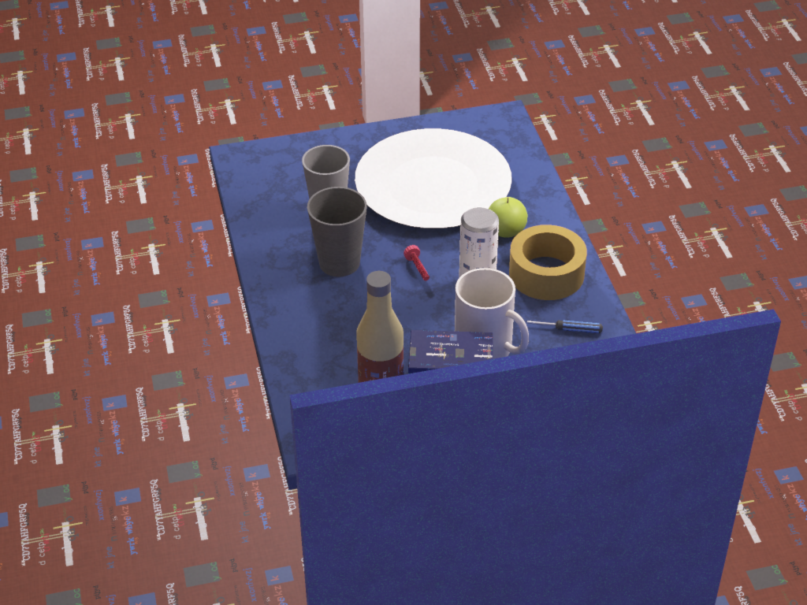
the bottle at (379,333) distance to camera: 6 ft
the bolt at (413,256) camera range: 7 ft
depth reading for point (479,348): 7 ft
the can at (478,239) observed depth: 7 ft
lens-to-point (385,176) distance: 8 ft
